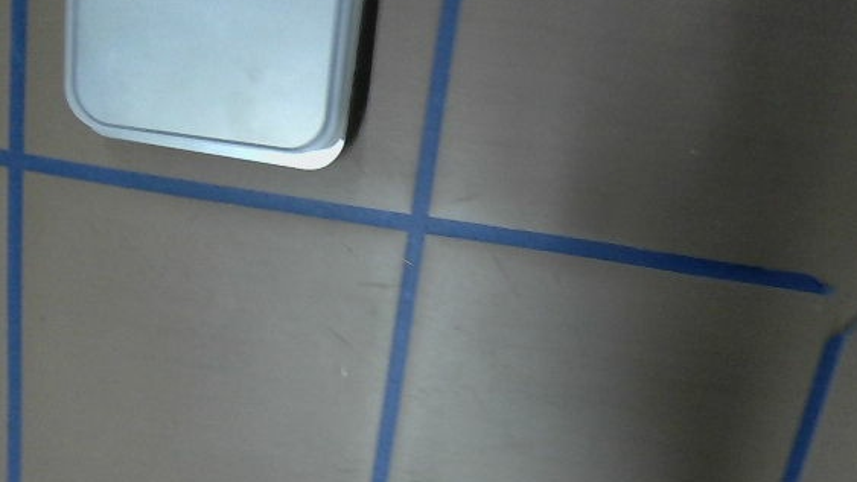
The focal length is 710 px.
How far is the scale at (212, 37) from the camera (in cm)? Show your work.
Actual size ≈ 17.5 cm
Edges: (66, 49), (370, 49)
Size in pixels = 370 − 66 = 304 px
Depth = focal length × actual size ÷ size in pixels = 710 × 17.5 ÷ 304 = 40.9 cm
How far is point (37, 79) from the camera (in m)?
0.424
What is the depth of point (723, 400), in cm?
44.0
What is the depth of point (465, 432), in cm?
45.4
